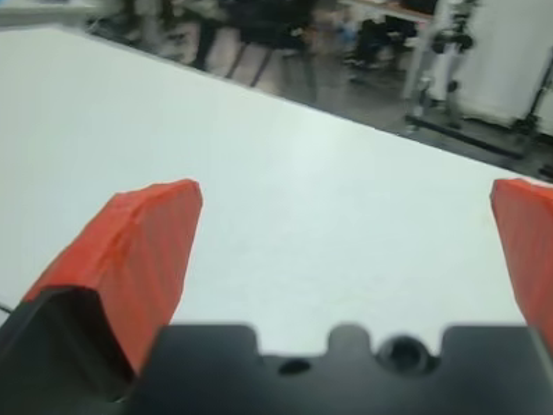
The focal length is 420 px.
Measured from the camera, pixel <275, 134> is 559 millimetres away.
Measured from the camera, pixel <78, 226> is 339 millimetres away.
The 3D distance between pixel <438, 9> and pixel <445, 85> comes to 519 millimetres.
